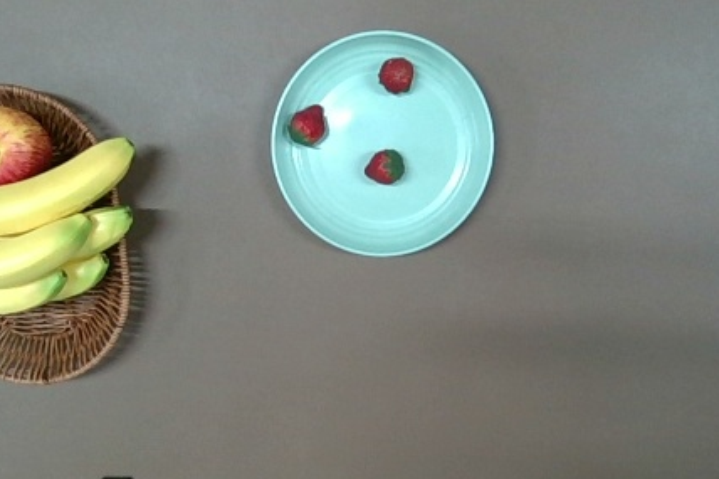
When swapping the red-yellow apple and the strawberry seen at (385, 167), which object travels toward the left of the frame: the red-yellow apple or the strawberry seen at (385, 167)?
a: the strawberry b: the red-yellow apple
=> a: the strawberry
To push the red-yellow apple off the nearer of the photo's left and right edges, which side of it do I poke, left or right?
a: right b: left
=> a: right
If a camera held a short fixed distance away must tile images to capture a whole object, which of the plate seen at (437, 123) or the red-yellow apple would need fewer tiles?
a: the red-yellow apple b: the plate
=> a: the red-yellow apple
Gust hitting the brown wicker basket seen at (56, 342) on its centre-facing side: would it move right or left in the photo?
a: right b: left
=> b: left
